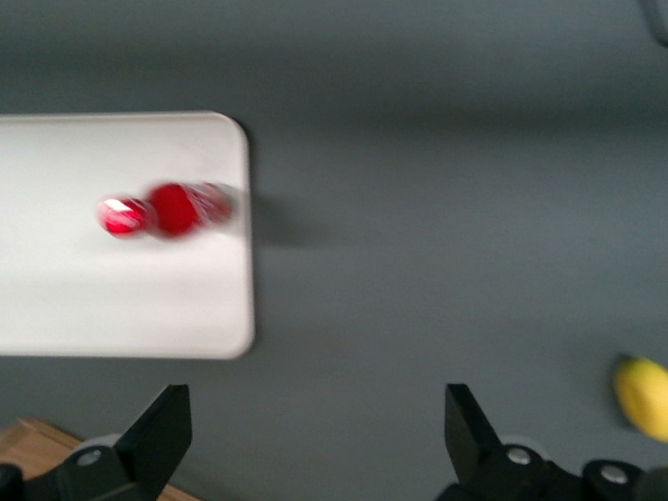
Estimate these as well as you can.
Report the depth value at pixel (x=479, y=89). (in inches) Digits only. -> 17.7
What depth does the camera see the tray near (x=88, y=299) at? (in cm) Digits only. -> 49.3
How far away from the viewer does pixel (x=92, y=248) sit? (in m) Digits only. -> 0.485
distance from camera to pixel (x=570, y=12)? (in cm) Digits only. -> 43.6
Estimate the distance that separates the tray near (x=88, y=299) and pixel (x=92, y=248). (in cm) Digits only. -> 5.9
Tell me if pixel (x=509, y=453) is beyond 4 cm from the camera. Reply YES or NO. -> YES.
